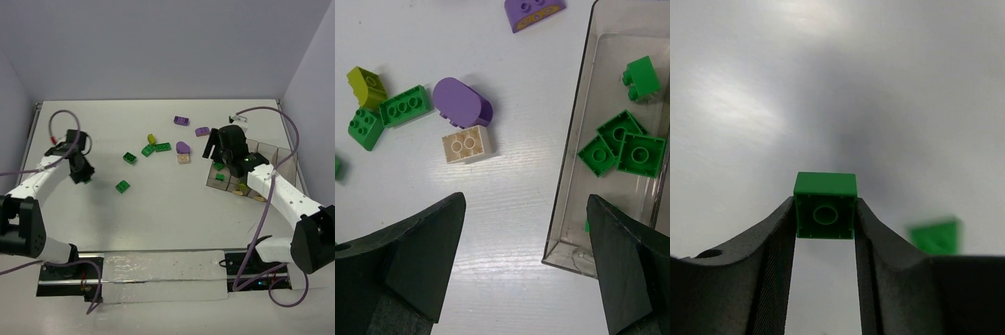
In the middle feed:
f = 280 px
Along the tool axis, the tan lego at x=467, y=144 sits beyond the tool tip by 12.5 centimeters.
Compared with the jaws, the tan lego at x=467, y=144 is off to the left.
